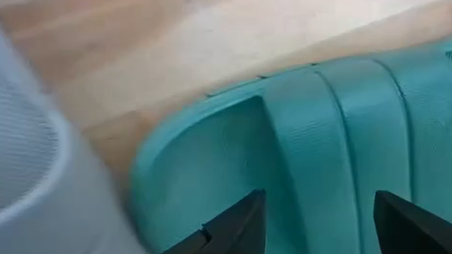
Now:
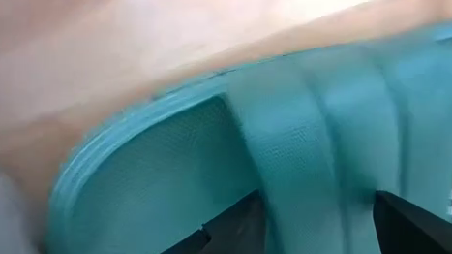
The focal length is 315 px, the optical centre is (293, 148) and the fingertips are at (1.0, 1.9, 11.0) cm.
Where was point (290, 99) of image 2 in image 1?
[313, 102]
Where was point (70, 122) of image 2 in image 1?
[147, 116]
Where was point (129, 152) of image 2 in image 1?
[187, 138]
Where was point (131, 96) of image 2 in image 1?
[192, 97]
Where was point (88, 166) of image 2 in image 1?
[157, 148]
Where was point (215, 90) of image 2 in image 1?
[255, 92]
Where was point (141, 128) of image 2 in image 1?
[197, 119]
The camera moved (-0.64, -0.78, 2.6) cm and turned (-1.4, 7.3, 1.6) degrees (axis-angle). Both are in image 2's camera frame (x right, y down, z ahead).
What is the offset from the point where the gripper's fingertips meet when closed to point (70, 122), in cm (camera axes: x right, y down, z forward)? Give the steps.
Match in image 1: (147, 116)
Lens distortion: small
With the camera's turn undone = (147, 116) rotated by (1.4, -7.3, -1.6) degrees = (93, 111)
Disparity in x = 93 - 70 = 23 px
Pixels from centre = 93 - 293 = -200 px
Depth = (focal length * move right - pixels from centre * move ahead) / disparity = (315 * (-0.64) - (-200) * 2.6) / 23 = (-201.6 - (-520)) / 23 = 318.4 / 23 = 13.8 cm
Right of the camera = (x - centre x) * depth / focal length = (70 - 293) * 13.8 / 315 = -9.8 cm
Down from the camera = (y - centre y) * depth / focal length = (122 - 148) * 13.8 / 315 = -1.1 cm
From the fingertips = (right, down, depth) - fingertips = (-9.8, -1.1, 13.8) - (1.0, 1.9, 11.0) = (-10.8, -3.0, 2.8) cm
Between the fingers? no
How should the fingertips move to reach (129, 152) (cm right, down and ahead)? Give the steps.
Match in image 1: (187, 138)
Lens distortion: small
With the camera's turn undone = (187, 138) rotated by (1.4, -7.3, -1.6) degrees = (140, 133)
Disparity in y = 133 - 152 = -19 px
Pixels from centre = 133 - 148 = -15 px
Depth = (focal length * move down - pixels from centre * move ahead) / disparity = (315 * (-0.78) - (-15) * 2.6) / (-19) = (-245.7 - (-39)) / (-19) = -206.7 / (-19) = 10.9 cm
Right of the camera = (x - centre x) * depth / focal length = (129 - 293) * 10.9 / 315 = -5.7 cm
Down from the camera = (y - centre y) * depth / focal length = (152 - 148) * 10.9 / 315 = 0.1 cm
From the fingertips = (right, down, depth) - fingertips = (-5.7, 0.1, 10.9) - (1.0, 1.9, 11.0) = (-6.7, -1.8, -0.1) cm
Between the fingers? no
